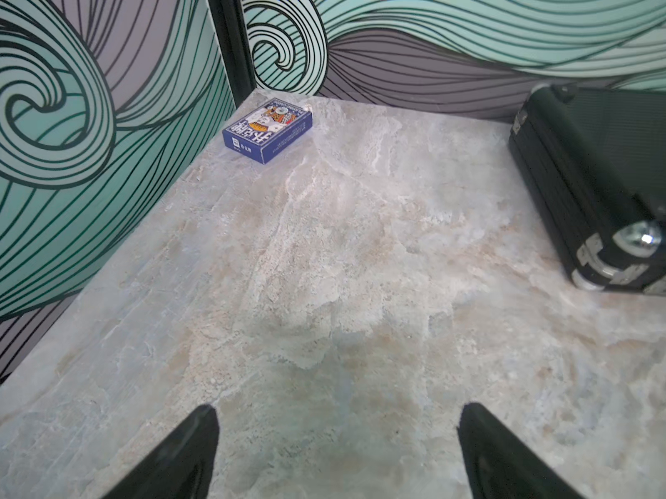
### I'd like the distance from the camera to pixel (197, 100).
0.370 m.

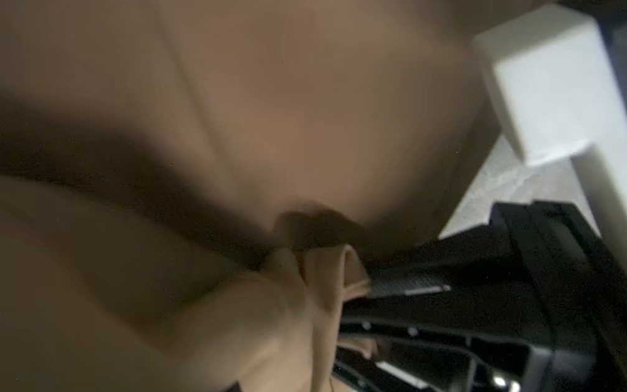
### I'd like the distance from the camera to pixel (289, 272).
0.148 m.

